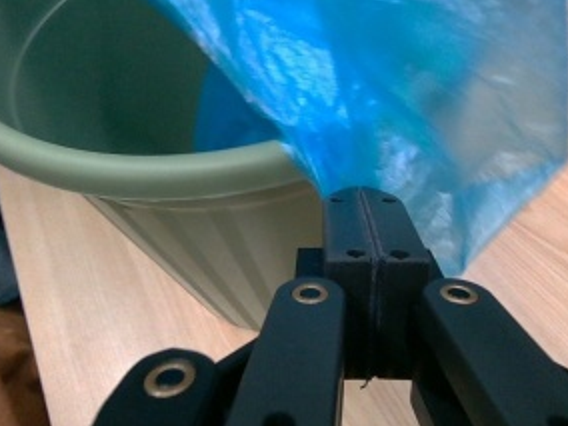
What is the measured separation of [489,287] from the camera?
284 mm

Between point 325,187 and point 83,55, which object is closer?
point 325,187

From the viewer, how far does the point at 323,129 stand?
115 millimetres

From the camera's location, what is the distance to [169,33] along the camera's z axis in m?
0.27

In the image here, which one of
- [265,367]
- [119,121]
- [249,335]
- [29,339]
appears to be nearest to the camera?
[265,367]

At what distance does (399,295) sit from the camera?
0.253 feet

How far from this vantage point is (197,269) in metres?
0.18

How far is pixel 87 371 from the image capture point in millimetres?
290

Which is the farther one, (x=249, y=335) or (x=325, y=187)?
(x=249, y=335)

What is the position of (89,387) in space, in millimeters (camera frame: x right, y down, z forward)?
(-122, 110, 284)

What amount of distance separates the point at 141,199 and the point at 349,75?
0.07 meters

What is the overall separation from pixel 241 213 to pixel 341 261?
6.9 centimetres

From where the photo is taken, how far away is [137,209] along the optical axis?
0.470ft

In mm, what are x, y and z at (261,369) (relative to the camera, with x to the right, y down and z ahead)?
(-3, 20, 57)

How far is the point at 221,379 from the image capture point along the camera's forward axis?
62mm

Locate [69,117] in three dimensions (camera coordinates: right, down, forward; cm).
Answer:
(-10.5, -4.7, 22.1)

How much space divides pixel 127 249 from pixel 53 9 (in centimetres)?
17.6

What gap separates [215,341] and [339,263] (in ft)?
0.76

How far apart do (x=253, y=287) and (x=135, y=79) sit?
0.502ft

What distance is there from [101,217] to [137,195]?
26.6 centimetres

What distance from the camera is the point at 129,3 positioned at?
0.817 feet

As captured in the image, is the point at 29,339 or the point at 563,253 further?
the point at 29,339

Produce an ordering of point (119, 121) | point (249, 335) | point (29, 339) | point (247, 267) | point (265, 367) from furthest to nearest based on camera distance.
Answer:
point (29, 339), point (249, 335), point (119, 121), point (247, 267), point (265, 367)
